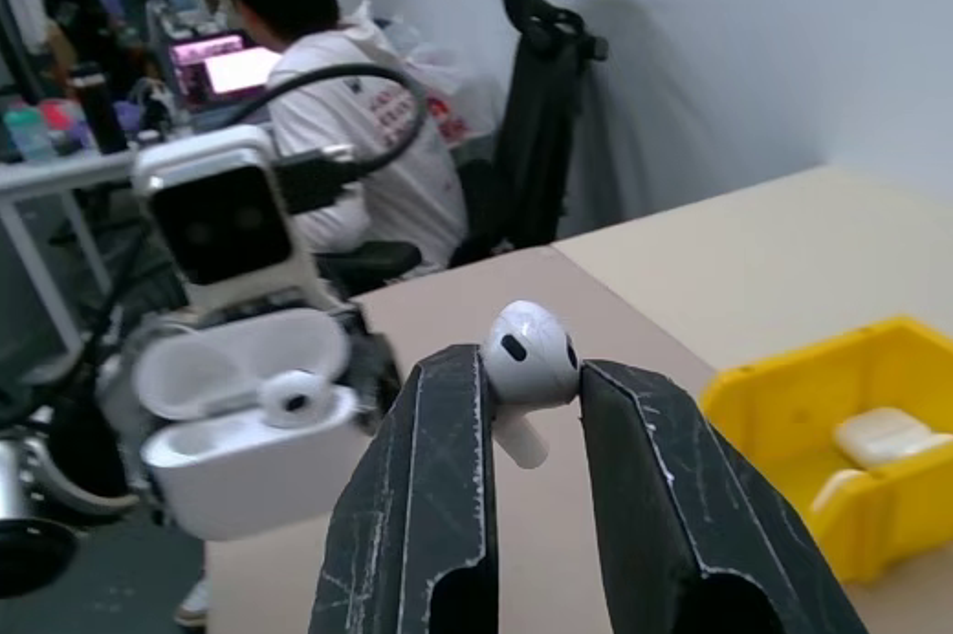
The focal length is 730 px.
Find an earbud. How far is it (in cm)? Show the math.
Pixel: (294, 398)
Opposite edges: (259, 399), (330, 399)
Span in pixels = 330 − 259 = 71 px
Actual span ≈ 1.7 cm
Distance = focal length × actual span ÷ span in pixels = 730 × 1.7 ÷ 71 = 17.5 cm
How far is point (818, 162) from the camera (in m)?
0.915
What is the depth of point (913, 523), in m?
0.342
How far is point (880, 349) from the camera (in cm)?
43.3
